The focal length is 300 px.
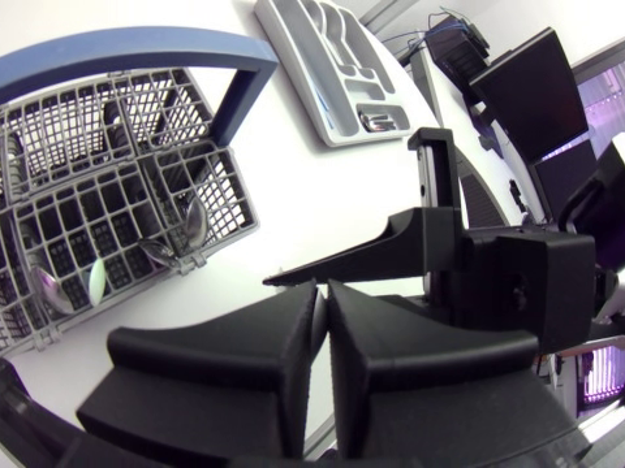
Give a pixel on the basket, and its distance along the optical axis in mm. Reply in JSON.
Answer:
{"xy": [115, 170], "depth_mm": 145}

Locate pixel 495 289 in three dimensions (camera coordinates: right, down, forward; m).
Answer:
(0.082, 0.027, 0.114)

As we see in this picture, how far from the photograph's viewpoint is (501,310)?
0.355ft

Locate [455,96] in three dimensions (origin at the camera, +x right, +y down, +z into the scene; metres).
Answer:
(0.612, -0.582, 1.061)

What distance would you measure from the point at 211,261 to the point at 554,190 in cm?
173.2

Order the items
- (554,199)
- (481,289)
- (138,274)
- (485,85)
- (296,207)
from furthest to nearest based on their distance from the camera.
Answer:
1. (554,199)
2. (485,85)
3. (296,207)
4. (138,274)
5. (481,289)

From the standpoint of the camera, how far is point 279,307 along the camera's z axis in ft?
0.247

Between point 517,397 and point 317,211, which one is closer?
point 517,397

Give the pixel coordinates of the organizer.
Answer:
(335, 65)

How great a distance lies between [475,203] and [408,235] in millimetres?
2092

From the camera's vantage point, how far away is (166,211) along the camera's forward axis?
16.9 centimetres

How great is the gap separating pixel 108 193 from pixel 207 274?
15.7 centimetres

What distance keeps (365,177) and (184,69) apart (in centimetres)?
35.3

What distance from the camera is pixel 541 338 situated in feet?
0.253

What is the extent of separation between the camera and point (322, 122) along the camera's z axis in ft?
1.345

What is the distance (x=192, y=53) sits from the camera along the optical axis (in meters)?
0.090

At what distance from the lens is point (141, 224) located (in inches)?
6.18

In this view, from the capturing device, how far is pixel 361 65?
599 millimetres

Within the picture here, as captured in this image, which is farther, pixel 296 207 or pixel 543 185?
pixel 543 185
